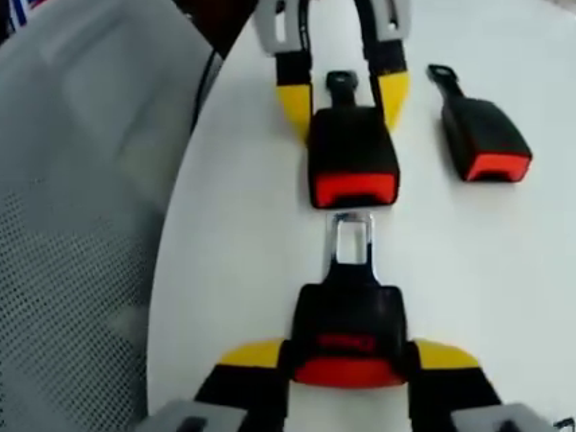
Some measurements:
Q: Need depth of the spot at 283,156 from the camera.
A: 19.9 cm
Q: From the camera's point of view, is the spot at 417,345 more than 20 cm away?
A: no
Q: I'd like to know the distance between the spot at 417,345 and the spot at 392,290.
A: 3.3 cm
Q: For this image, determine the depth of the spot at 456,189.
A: 16.1 cm
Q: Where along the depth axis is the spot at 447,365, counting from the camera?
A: 7.5 cm
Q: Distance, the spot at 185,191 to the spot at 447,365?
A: 19.0 cm
